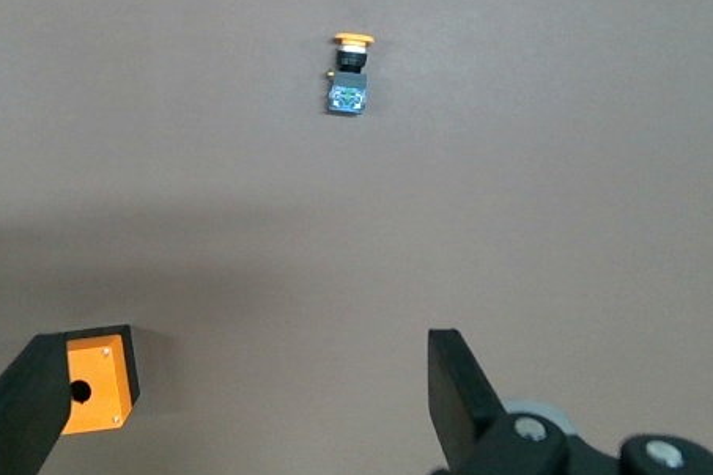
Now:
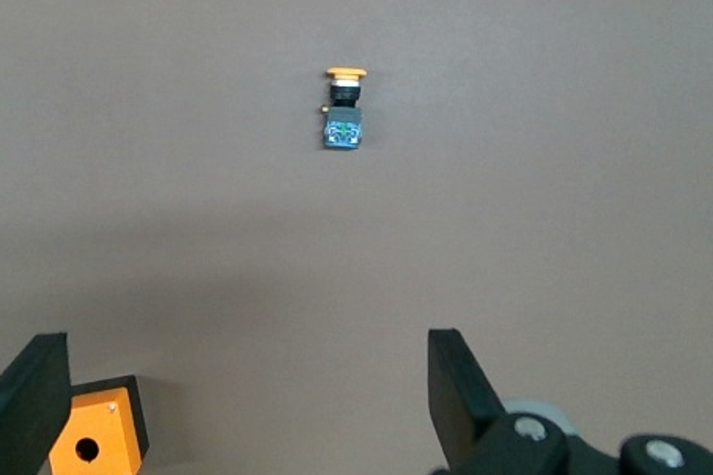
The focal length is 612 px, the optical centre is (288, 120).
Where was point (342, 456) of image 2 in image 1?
[327, 414]
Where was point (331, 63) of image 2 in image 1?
[339, 29]
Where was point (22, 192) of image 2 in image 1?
[27, 140]
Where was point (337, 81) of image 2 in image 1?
[344, 46]
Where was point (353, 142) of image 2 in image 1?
[356, 107]
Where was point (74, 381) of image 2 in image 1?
[71, 329]
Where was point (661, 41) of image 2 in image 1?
[666, 26]
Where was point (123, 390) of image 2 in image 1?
[117, 337]
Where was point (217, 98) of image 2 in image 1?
[225, 57]
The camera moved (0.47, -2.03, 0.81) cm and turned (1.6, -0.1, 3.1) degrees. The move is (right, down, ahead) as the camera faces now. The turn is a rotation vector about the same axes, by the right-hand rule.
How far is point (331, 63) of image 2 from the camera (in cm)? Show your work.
In image 1: (339, 29)
Lens distortion: small
With the camera's turn undone = (339, 29) rotated by (-1.6, 0.1, -3.1) degrees = (335, 44)
Parallax in y = 44 - 63 = -19 px
Pixels from centre = 44 - 120 = -76 px
Depth = (focal length * move down - pixels from centre * move ahead) / parallax = (612 * (-2.03) - (-76) * 0.81) / (-19) = (-1242.36 - (-61.56)) / (-19) = -1180.8 / (-19) = 62.1 cm
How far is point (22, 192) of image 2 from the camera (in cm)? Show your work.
In image 1: (27, 140)
Lens distortion: small
With the camera's turn undone = (27, 140) rotated by (-1.6, 0.1, -3.1) degrees = (30, 171)
Parallax in y = 171 - 192 = -21 px
Pixels from centre = 171 - 120 = 51 px
Depth = (focal length * move down - pixels from centre * move ahead) / parallax = (612 * (-2.03) - 51 * 0.81) / (-21) = (-1242.36 - 41.31) / (-21) = -1283.67 / (-21) = 61.1 cm
